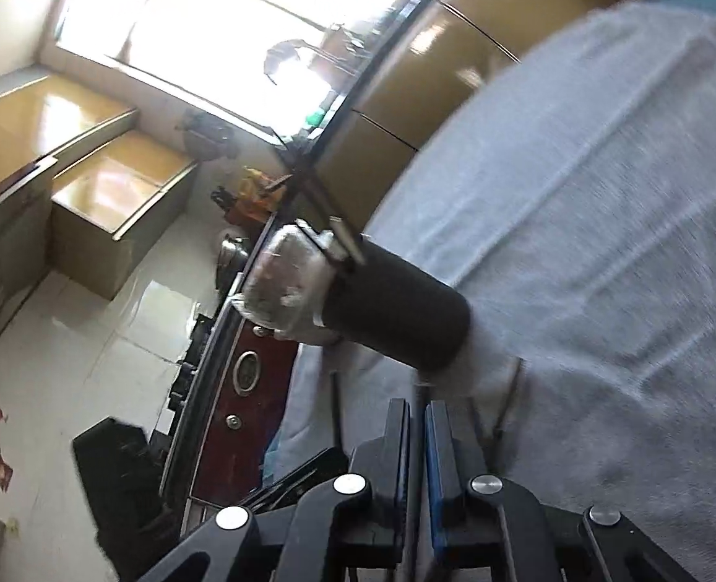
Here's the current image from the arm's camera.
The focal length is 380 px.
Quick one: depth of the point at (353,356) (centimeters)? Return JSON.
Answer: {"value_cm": 49.0}
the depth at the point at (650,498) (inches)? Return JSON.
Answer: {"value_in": 4.2}
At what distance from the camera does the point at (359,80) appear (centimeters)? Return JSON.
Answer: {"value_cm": 100.4}
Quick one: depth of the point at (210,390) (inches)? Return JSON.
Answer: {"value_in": 27.3}
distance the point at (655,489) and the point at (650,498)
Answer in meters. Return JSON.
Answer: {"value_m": 0.004}
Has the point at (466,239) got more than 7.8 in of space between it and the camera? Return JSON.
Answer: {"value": true}
